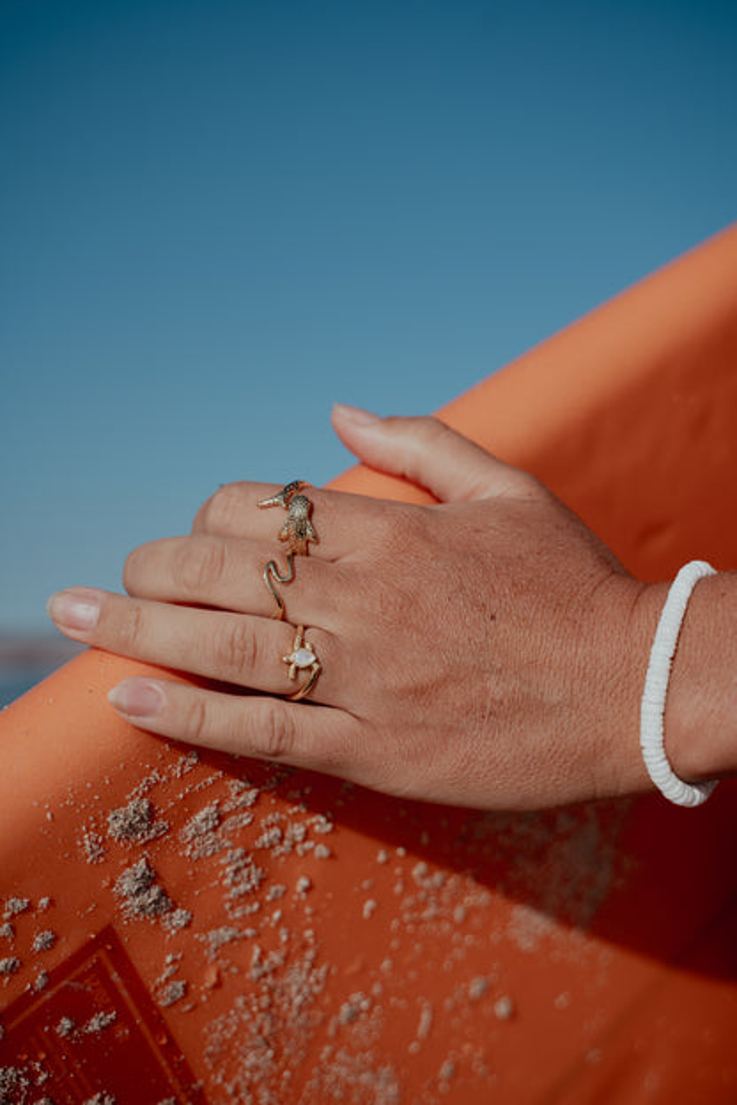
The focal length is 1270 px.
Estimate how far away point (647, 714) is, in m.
0.35
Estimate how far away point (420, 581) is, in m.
0.36
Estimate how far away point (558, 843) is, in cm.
42.0
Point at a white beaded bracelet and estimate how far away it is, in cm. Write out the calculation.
Position in the image: (661, 691)
Edge pixels: (665, 795), (682, 567)
Apparent size = √((682 - 665)² + (795 - 567)²) = 229 px
True size ≈ 6.3 cm
Depth = focal length × true size / apparent size = 1270 × 6.3 / 229 = 34.9 cm
